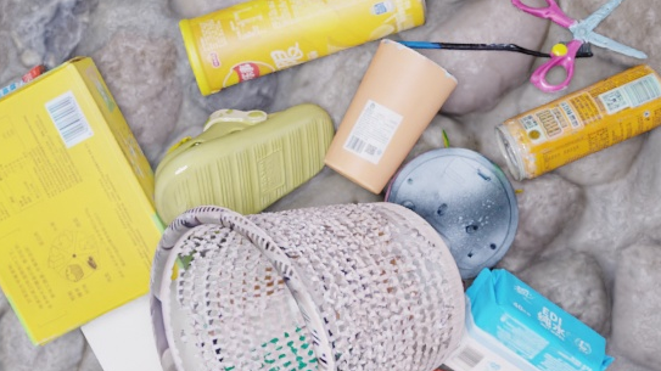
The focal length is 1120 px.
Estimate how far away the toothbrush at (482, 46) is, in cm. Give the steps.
Edge pixels: (409, 47), (592, 51)
Actual span across the line of sight ≈ 16.8 cm
Span in the image = √((592 - 409)² + (51 - 47)²) = 183 px
Depth = focal length · actual span / span in the image = 1120 · 16.8 / 183 = 102.8 cm
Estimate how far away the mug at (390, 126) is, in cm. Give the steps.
Edge pixels: (422, 54), (348, 179)
Actual span across the line of sight ≈ 13.0 cm
Span in the image = √((422 - 348)² + (179 - 54)²) = 145 px
Depth = focal length · actual span / span in the image = 1120 · 13.0 / 145 = 100.4 cm
